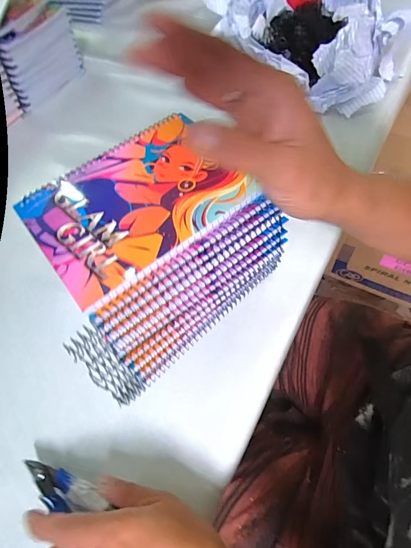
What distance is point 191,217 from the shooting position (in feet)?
0.927

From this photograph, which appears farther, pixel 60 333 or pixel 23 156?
pixel 23 156

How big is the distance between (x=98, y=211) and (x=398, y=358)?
375 mm

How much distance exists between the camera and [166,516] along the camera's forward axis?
0.231 meters

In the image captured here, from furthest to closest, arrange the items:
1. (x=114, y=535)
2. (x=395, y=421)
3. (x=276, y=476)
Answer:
(x=276, y=476), (x=395, y=421), (x=114, y=535)

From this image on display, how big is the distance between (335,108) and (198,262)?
1.252 feet

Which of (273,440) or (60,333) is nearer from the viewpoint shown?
(60,333)

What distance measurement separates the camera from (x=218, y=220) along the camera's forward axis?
28.0cm

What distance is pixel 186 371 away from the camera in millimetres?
329

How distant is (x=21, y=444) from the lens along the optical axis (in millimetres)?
310

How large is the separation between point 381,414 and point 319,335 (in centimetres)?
14.0

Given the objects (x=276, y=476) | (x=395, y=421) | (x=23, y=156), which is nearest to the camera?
(x=395, y=421)

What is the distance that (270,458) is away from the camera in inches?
16.27

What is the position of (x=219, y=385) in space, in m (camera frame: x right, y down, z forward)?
(0.014, 0.108, 0.328)

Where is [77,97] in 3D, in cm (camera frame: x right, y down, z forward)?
(-26.1, -35.9, 68.6)

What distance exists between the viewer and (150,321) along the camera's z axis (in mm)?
281

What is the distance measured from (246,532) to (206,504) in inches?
5.72

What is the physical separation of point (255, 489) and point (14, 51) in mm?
727

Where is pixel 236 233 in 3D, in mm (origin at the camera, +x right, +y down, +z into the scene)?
(27, -35, 292)

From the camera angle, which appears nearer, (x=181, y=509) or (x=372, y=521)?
(x=181, y=509)

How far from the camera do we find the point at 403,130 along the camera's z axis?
0.935m

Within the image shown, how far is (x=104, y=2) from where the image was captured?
2.483 feet

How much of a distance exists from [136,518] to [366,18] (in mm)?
651
